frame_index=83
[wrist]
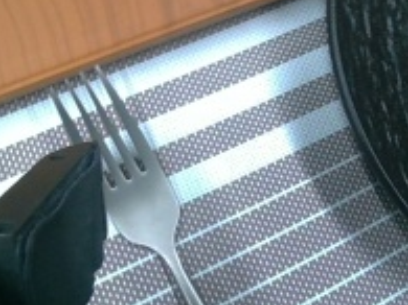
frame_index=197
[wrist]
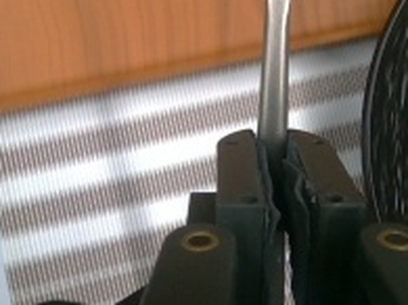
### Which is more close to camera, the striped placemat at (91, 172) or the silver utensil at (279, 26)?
the silver utensil

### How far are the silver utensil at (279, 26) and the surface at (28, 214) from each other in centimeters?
around 13.3 centimeters

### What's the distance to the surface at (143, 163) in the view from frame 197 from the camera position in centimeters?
around 18.5 centimeters

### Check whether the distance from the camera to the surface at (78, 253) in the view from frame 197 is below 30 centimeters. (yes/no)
yes

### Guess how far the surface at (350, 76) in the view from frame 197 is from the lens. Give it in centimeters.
around 19.3 centimeters

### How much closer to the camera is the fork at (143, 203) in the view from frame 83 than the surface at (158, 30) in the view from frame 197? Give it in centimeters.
2.5 centimeters

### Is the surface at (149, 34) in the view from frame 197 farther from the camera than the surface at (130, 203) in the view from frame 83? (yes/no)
yes

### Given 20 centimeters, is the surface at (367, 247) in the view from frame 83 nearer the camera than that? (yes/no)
yes

